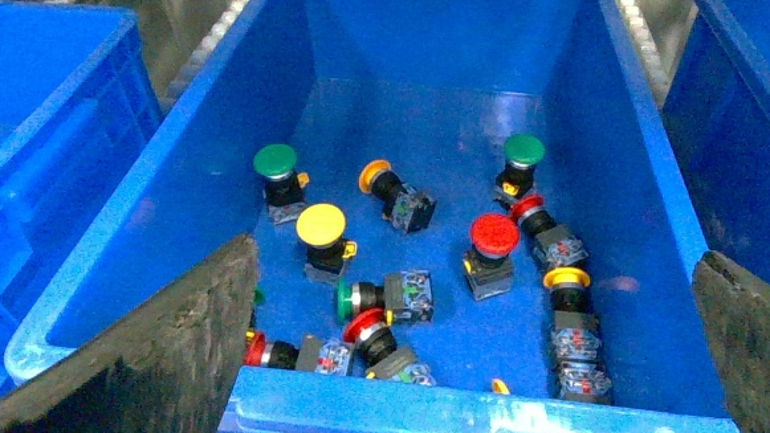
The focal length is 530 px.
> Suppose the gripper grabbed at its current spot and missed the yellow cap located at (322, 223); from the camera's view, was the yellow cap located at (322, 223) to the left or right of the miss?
Left
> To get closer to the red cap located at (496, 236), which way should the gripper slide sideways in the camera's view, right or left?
Right
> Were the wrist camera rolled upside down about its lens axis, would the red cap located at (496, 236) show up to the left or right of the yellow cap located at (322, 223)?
Left
